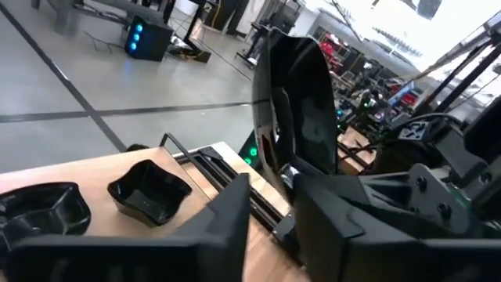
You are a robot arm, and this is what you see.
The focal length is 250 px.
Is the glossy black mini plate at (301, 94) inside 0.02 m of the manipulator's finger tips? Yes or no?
No.

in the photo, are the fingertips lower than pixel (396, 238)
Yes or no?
No.

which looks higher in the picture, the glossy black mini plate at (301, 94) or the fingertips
The glossy black mini plate at (301, 94).

